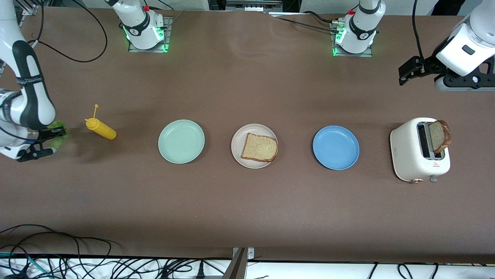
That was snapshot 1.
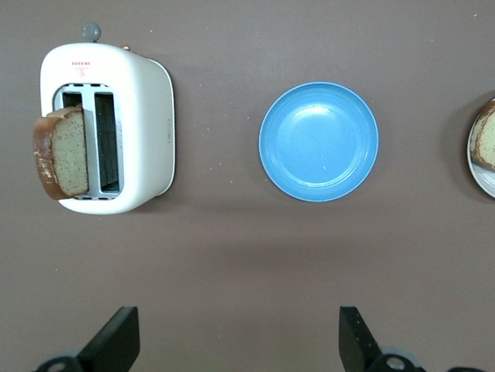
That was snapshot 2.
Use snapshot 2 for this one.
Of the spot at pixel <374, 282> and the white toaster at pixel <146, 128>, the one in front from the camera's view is the white toaster at pixel <146, 128>.
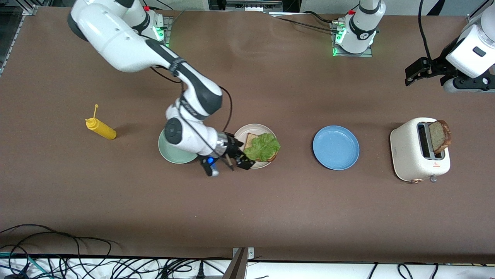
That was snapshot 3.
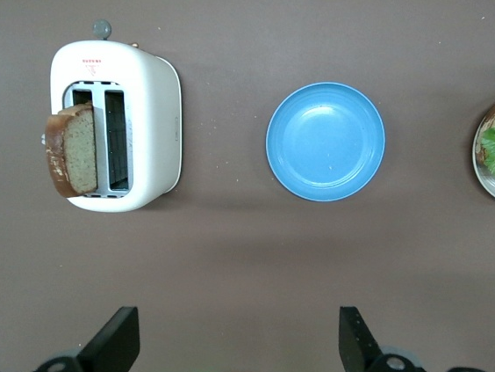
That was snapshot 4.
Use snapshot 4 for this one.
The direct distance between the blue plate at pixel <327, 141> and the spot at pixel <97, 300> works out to 535 mm.
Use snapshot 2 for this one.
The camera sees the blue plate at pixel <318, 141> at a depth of 578 mm.
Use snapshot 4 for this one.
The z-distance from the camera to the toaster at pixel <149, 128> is 448 mm.
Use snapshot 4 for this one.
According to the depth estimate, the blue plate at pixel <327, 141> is 580 mm from the camera.
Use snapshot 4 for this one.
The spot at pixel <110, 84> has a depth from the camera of 434 mm.
